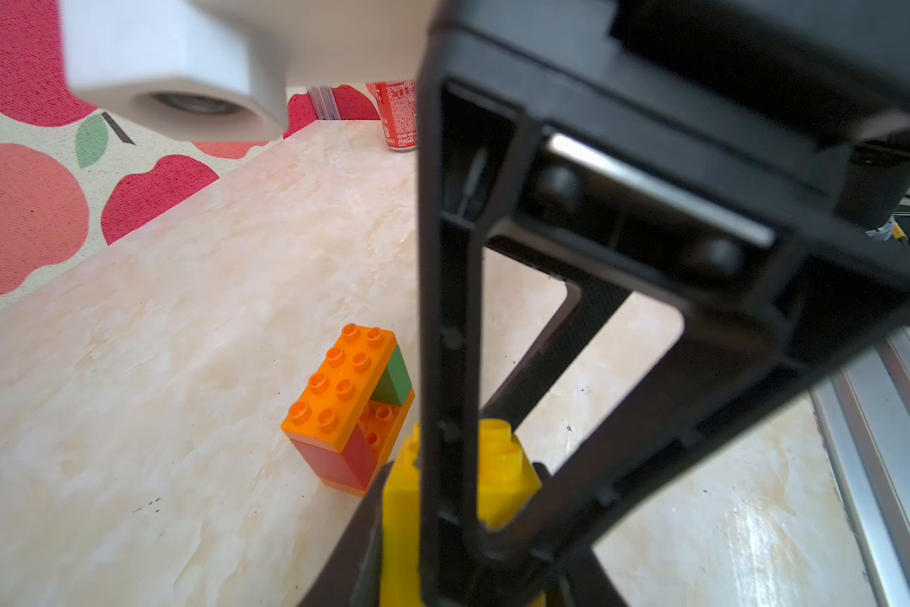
the orange brick @ (x=319, y=424) width (real) ... 0.032 m
the green brick @ (x=393, y=387) depth (from camera) ... 0.218 m
the orange brick @ (x=319, y=424) distance to camera ... 0.171 m
the orange brick @ (x=319, y=424) length ... 0.064 m
